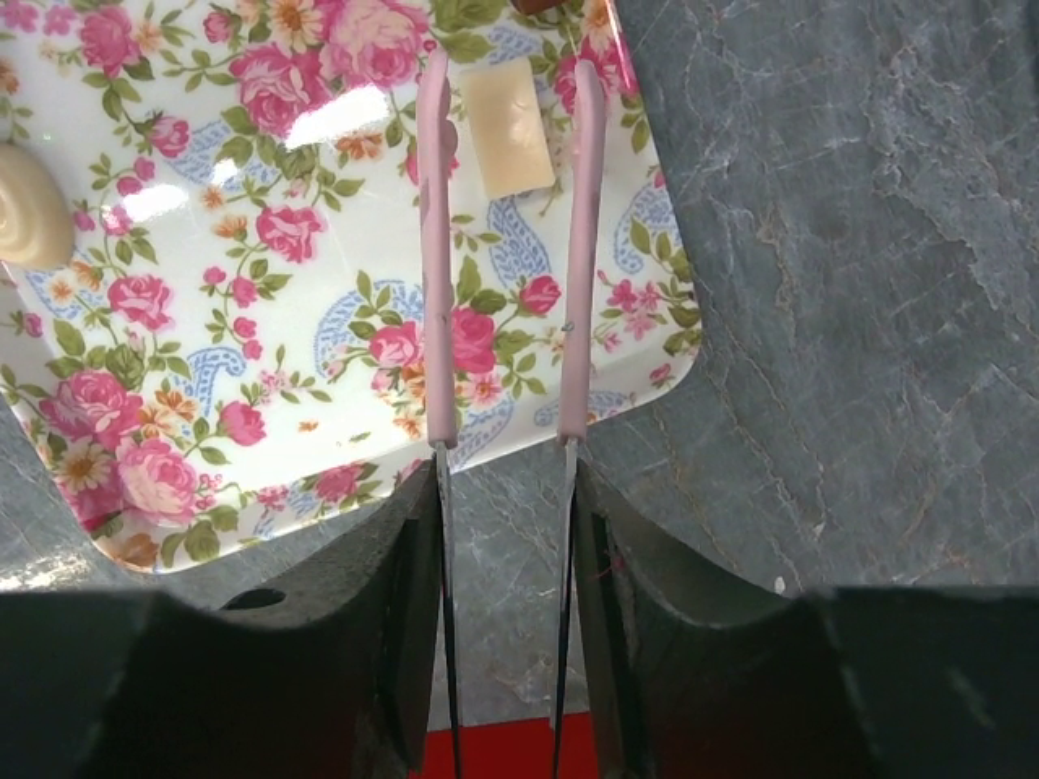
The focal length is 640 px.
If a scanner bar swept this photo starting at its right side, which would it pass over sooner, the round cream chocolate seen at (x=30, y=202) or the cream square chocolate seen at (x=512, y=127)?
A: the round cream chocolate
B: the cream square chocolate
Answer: B: the cream square chocolate
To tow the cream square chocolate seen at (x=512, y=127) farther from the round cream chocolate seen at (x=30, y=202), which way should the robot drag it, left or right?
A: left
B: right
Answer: B: right
